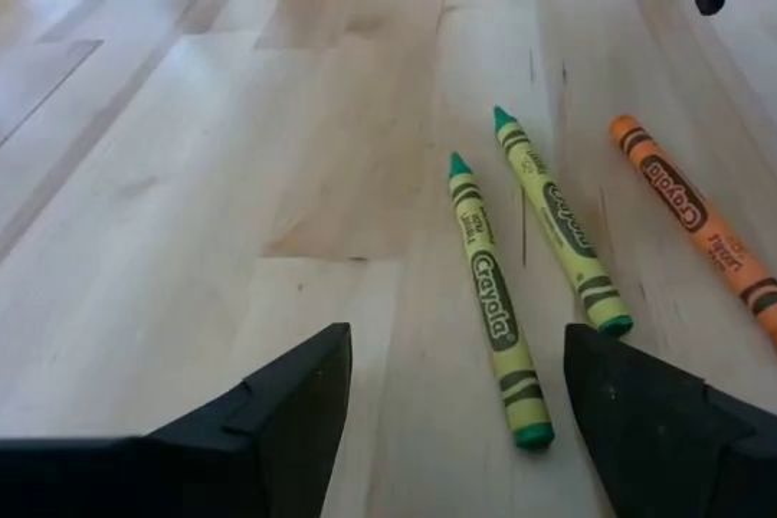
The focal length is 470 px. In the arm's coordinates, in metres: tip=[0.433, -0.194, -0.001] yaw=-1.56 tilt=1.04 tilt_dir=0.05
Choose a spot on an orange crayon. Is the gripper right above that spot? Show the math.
Orange crayon: at (708, 236)
Where the gripper would land: (460, 352)
Offset right in the image ≈ 0.066 m
Offset up in the image ≈ 0.028 m
Image right, in the arm's axes = (cos(yaw), sin(yaw)) = (cos(-1.56), sin(-1.56)) = (0.011, -1.000)
Image up, in the arm's axes = (-sin(yaw), cos(yaw)) = (1.000, 0.011)
Move = offset right × image right + offset up × image up = 0.066 × (0.011, -1.000) + 0.028 × (1.000, 0.011) = (0.029, -0.066) m
New position = tip + move = (0.433, -0.194) + (0.029, -0.066) = (0.462, -0.260) m
Length of the move = √(0.029² + (-0.066)²) = 0.072 m
Lined up (within 0.02 m)? 0.072 ≥ 0.02, so no
